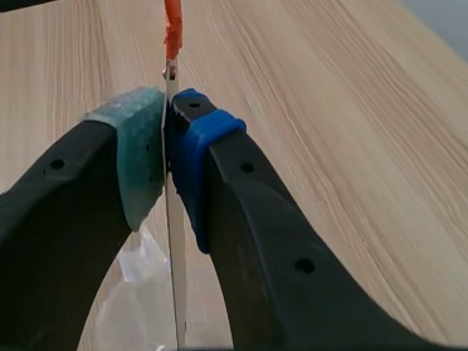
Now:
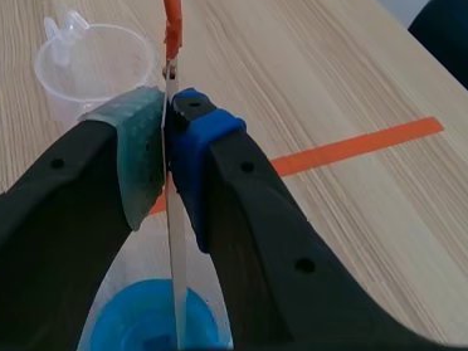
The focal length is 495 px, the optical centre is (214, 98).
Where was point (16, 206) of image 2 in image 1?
on the gripper
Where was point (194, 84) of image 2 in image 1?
hidden
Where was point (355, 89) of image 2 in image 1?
out of view
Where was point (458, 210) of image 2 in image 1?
out of view
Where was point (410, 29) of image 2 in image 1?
out of view
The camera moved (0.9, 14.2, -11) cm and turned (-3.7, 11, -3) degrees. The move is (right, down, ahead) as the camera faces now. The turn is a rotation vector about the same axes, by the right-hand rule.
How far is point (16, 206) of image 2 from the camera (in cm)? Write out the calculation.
Same point in image 1: it moves with the camera, so can't triangulate
Depth by eye ≈ 7.6 cm
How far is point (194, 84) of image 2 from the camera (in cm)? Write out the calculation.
Same point in image 1: hidden, so can't triangulate
Depth by eye ≈ 51.4 cm
